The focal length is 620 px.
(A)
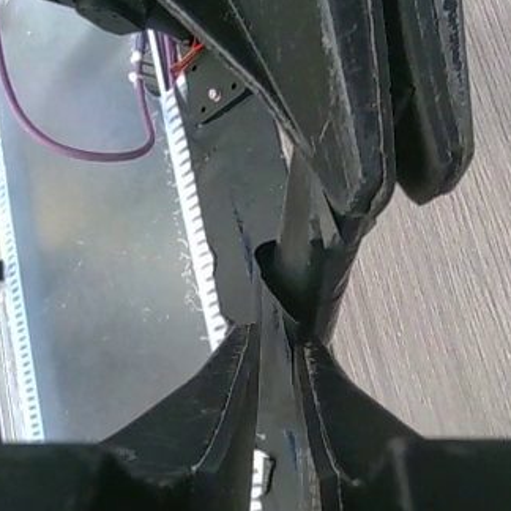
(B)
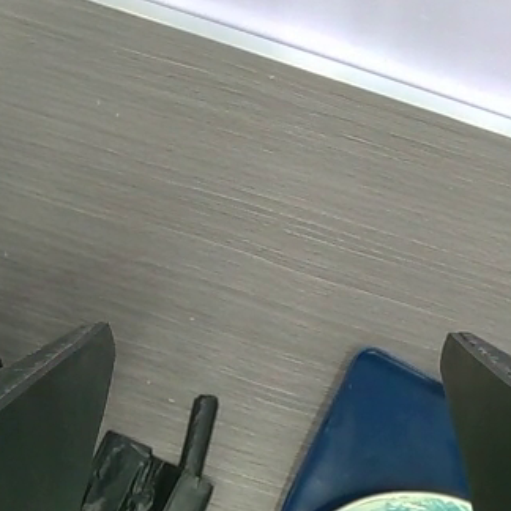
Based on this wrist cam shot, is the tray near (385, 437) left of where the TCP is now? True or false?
False
